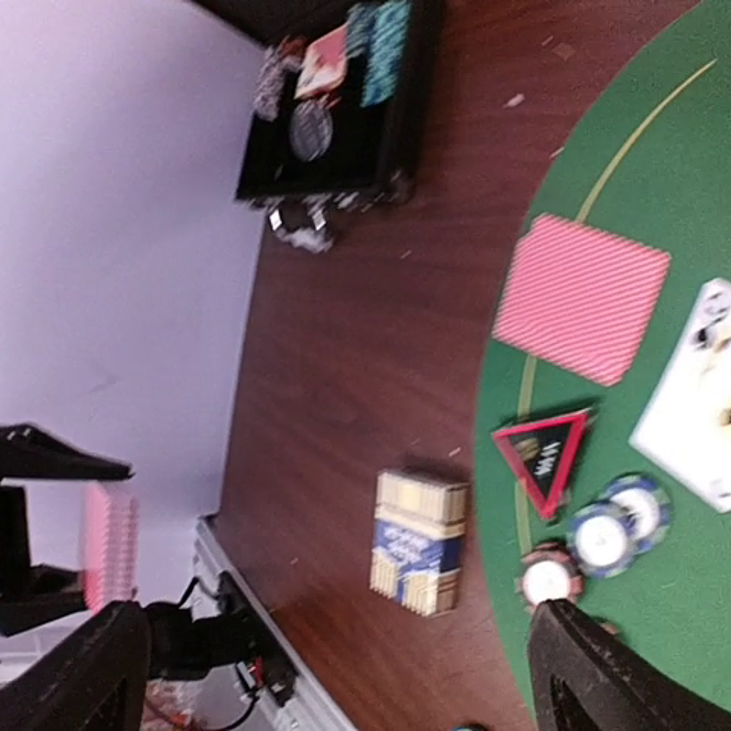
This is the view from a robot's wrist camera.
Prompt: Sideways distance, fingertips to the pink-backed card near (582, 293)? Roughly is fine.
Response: Right by 13 centimetres

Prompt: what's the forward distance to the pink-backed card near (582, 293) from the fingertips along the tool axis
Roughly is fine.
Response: 19 centimetres

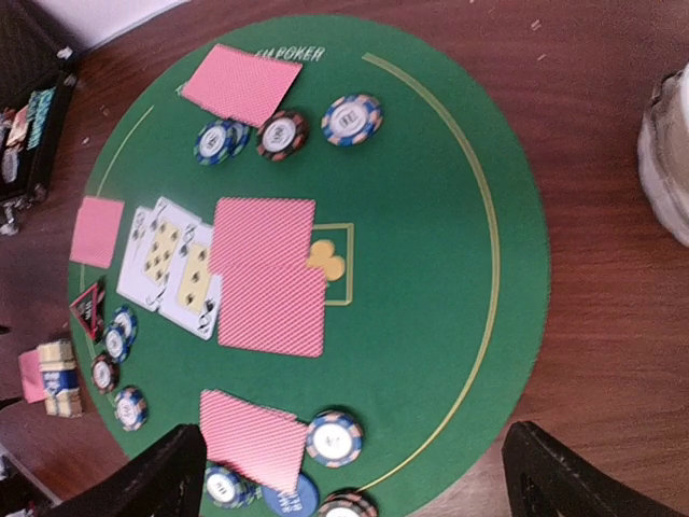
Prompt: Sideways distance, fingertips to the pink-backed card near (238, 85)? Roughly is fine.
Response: Left by 10 centimetres

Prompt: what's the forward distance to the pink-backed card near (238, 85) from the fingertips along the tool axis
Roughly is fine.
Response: 27 centimetres

